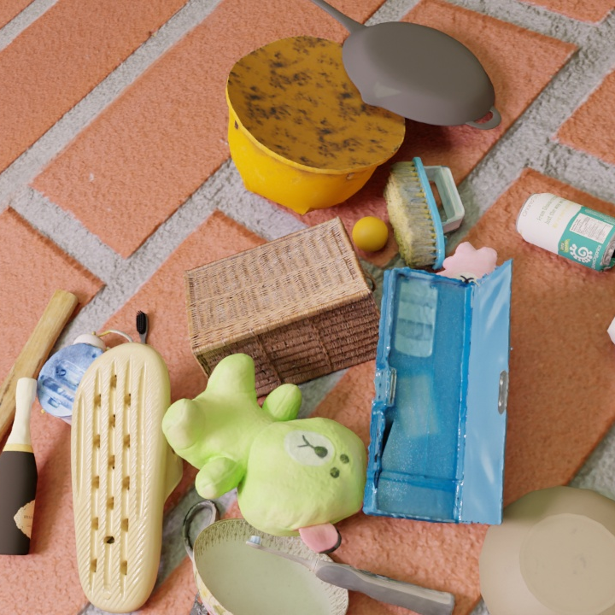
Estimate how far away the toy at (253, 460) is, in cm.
73.4
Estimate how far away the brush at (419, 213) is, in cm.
86.4
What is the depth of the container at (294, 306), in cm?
81.5
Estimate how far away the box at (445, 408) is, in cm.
68.9
